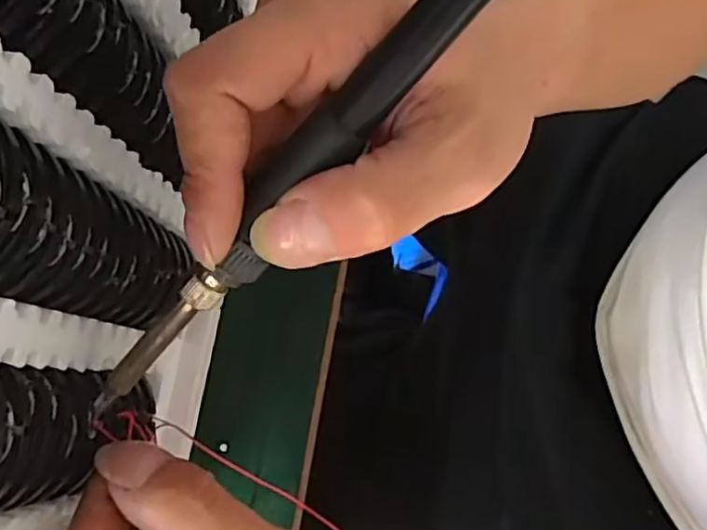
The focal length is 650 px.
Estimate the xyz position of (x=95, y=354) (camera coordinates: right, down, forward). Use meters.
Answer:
(-0.082, 0.028, 0.202)

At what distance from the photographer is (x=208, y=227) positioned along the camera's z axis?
6.23 inches

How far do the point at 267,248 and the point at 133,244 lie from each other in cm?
7.2

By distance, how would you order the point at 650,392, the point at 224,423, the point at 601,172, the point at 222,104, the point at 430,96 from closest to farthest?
the point at 222,104 < the point at 430,96 < the point at 224,423 < the point at 650,392 < the point at 601,172

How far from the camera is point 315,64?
0.157 metres

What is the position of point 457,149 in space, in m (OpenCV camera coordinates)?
(0.026, -0.029, 0.164)

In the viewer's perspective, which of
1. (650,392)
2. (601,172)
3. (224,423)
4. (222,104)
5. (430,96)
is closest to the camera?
(222,104)

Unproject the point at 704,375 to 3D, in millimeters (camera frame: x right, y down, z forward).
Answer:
(163, 51, 324)

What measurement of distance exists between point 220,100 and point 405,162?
4.7 cm

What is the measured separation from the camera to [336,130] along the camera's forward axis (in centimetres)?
16.0

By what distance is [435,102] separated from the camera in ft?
0.551

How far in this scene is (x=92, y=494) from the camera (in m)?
0.187

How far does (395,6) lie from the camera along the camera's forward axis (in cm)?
15.8

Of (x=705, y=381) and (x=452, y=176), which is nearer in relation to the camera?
(x=452, y=176)

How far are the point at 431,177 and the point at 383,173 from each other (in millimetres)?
13

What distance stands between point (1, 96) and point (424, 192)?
10.0 centimetres

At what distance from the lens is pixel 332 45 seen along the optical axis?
6.10 inches

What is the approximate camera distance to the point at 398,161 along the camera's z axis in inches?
6.26

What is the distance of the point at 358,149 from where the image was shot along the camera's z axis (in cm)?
16.2

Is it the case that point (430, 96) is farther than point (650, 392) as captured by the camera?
No

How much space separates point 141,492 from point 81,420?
1.32 inches

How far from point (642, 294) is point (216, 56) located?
29.7cm
